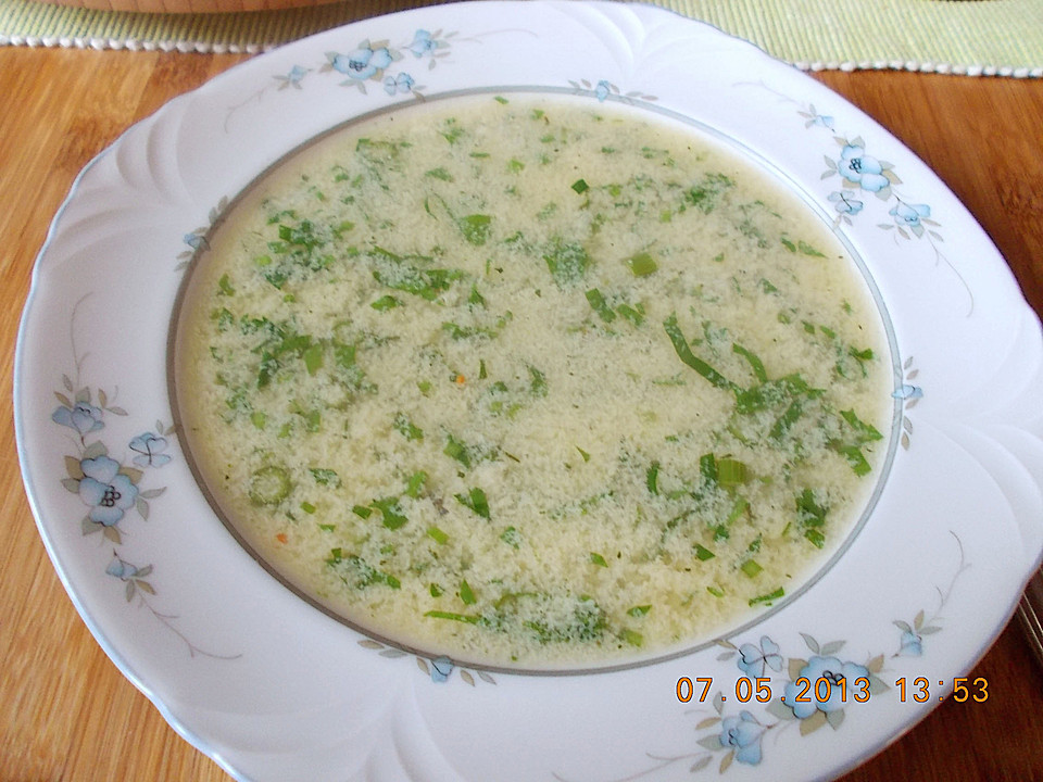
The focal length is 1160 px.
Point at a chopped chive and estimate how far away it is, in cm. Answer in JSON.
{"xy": [693, 357], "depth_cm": 27.4}
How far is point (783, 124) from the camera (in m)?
0.306
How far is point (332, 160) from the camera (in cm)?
30.2
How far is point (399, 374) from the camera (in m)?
0.269
